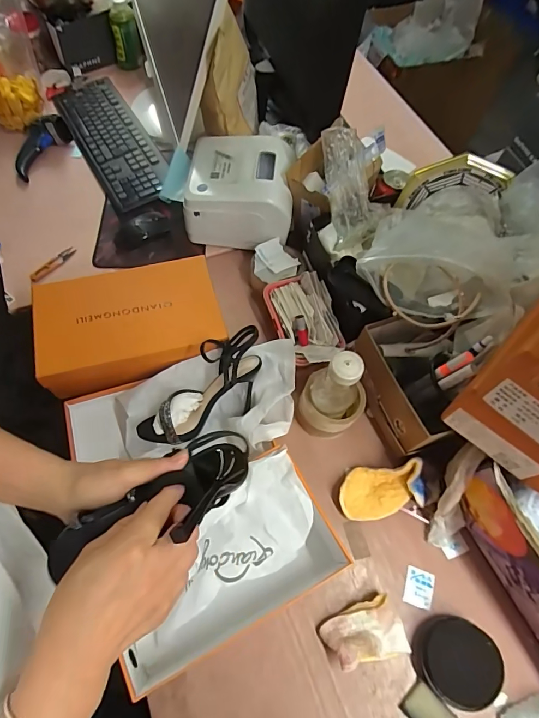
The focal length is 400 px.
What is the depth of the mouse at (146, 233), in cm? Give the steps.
Edge pixels: (114, 242), (168, 218)
Real span ~ 11.7 cm
Apparent span = sqrt((168 - 114)**2 + (242 - 218)**2) = 59 px
Distance = focal length * real span / apparent span = 400 * 11.7 / 59 = 79.3 cm
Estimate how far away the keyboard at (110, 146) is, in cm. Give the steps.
Edge pixels: (80, 83), (150, 204)
Real span ~ 31.0 cm
Apparent span = sqrt((150 - 80)**2 + (204 - 83)**2) = 140 px
Distance = focal length * real span / apparent span = 400 * 31.0 / 140 = 88.6 cm
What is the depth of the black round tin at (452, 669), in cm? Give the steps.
Edge pixels: (458, 616), (458, 710)
Real span ~ 11.6 cm
Apparent span = 710 - 616 = 94 px
Distance = focal length * real span / apparent span = 400 * 11.6 / 94 = 49.4 cm
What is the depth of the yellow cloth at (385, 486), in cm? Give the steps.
Edge pixels: (338, 488), (419, 475)
Real span ~ 11.8 cm
Apparent span = sqrt((419 - 338)**2 + (488 - 475)**2) = 82 px
Distance = focal length * real span / apparent span = 400 * 11.8 / 82 = 57.6 cm
